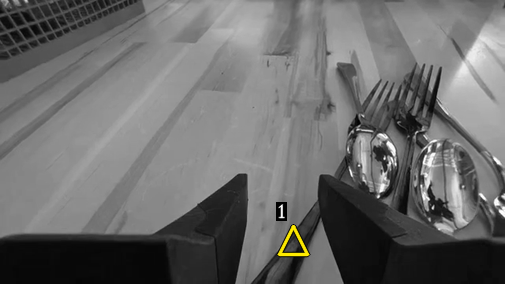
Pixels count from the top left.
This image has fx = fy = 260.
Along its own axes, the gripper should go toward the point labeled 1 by 1.1 cm to the right and 4.1 cm down.
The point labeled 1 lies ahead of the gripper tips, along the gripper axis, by 1.6 cm.
